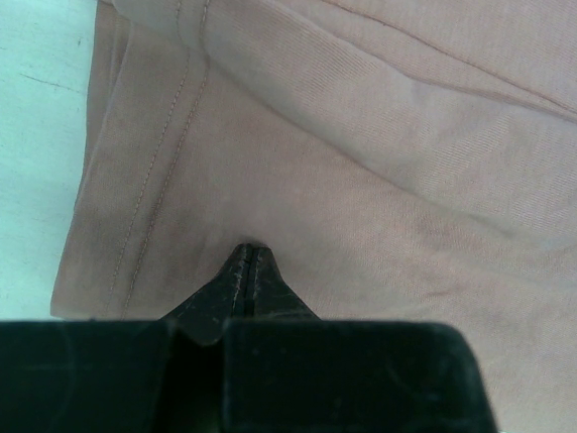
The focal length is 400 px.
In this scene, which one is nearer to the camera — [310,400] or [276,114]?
[310,400]

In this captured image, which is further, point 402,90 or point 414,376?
point 402,90

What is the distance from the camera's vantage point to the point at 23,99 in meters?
0.129

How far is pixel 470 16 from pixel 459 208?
6.2 cm

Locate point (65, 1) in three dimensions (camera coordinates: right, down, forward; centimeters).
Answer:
(-7.1, -6.8, 12.0)

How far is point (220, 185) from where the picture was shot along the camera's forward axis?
0.139 metres

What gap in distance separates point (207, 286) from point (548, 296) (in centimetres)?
13.5

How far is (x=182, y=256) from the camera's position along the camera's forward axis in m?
0.146

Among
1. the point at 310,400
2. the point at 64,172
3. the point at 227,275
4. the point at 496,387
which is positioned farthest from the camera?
the point at 496,387

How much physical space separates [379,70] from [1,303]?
0.166 m

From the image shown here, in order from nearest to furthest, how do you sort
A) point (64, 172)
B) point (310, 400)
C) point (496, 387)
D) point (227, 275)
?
1. point (310, 400)
2. point (227, 275)
3. point (64, 172)
4. point (496, 387)

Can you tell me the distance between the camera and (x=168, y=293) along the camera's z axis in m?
0.150

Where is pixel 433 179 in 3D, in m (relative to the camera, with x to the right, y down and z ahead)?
(0.045, -0.012, 0.126)

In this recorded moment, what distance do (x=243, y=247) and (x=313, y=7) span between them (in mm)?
82

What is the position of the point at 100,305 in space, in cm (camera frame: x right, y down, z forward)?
(-7.2, 3.4, 14.8)

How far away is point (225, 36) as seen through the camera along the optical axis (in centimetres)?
10.0

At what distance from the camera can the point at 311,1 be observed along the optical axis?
0.407ft

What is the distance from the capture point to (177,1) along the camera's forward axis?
0.095 m

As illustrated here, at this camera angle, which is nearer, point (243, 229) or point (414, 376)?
point (414, 376)

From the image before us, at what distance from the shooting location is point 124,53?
0.123 m

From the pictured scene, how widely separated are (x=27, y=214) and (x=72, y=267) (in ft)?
0.085

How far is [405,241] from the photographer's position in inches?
5.90

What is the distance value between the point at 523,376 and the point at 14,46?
228 millimetres
